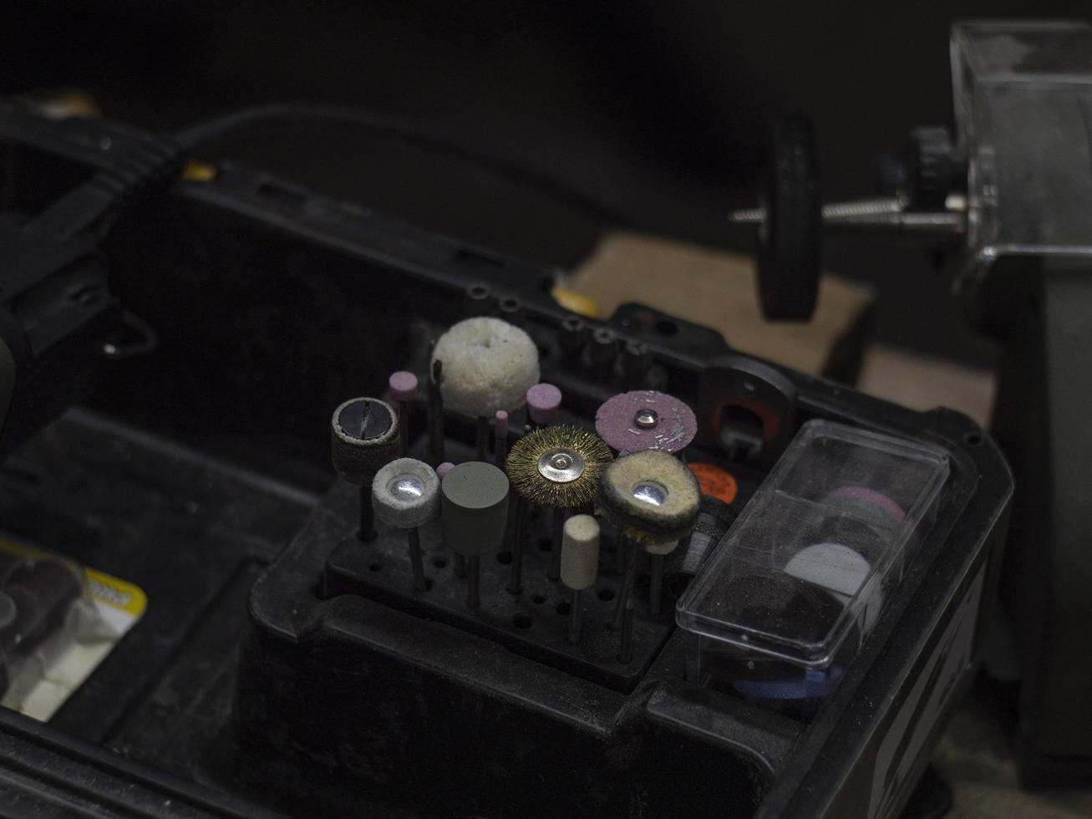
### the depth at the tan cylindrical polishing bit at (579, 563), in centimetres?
49.8

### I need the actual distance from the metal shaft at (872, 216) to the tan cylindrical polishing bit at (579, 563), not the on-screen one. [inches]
7.6

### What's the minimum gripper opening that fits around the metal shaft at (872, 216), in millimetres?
9

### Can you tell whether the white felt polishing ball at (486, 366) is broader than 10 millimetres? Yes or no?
yes

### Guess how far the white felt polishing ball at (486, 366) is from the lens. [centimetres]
54.1

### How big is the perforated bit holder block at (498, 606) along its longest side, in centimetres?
9.0

